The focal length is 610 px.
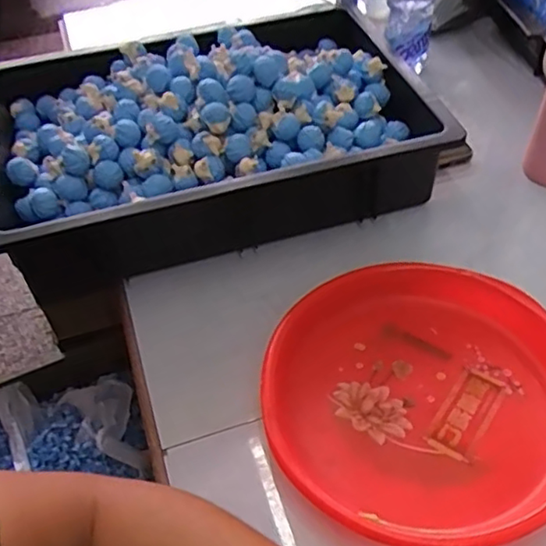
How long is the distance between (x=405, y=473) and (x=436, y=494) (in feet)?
0.089

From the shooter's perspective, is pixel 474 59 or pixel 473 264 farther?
pixel 474 59

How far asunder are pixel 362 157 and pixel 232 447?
0.285 meters

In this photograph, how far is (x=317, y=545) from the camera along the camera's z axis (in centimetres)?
42.9

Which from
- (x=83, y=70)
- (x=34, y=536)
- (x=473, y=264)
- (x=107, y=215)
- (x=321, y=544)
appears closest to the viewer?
(x=34, y=536)

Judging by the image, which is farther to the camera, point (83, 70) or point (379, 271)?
point (83, 70)

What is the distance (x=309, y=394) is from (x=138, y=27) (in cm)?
89.5

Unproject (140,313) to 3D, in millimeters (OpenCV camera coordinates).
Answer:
(-124, 38, 585)

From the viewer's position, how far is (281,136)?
609mm

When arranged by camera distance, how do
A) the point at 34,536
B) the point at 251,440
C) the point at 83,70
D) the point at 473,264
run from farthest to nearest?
the point at 83,70 > the point at 473,264 > the point at 251,440 > the point at 34,536

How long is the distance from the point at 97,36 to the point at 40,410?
74.4cm

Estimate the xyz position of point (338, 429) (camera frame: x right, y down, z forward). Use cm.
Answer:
(5.2, 12.4, 47.7)

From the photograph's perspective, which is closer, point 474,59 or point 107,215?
point 107,215

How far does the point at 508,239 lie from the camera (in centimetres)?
60.6

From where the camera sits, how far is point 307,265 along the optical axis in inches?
23.27

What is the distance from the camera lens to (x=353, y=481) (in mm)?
451

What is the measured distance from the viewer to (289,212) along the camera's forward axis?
0.590 meters

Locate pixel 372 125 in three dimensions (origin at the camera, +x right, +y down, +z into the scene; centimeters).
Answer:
(10.3, -15.2, 64.0)

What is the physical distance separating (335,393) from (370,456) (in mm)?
60

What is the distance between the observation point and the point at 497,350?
0.512m

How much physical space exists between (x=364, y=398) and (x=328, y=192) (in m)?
0.202

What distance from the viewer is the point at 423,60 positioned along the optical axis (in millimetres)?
819

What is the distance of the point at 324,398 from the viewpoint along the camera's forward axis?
49.3 centimetres
